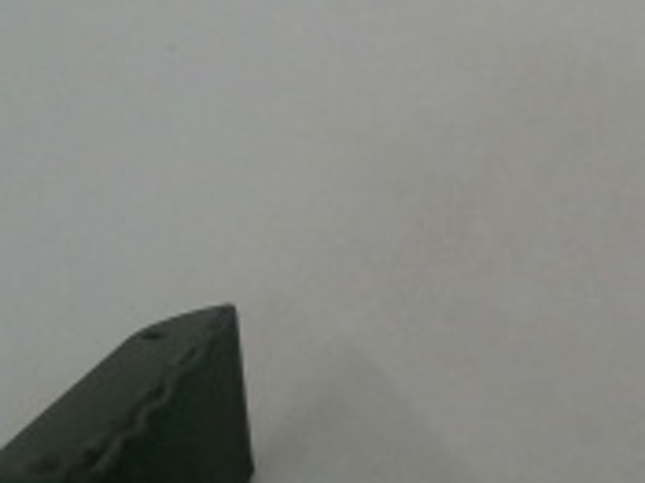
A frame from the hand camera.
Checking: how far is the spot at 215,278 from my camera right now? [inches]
4.8 in.
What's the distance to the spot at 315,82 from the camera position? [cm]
14.0 cm.
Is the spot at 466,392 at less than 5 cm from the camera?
No.
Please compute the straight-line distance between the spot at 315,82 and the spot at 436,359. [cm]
5.5 cm.
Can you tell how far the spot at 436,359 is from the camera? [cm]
10.9 cm.
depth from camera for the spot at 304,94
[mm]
139 mm.
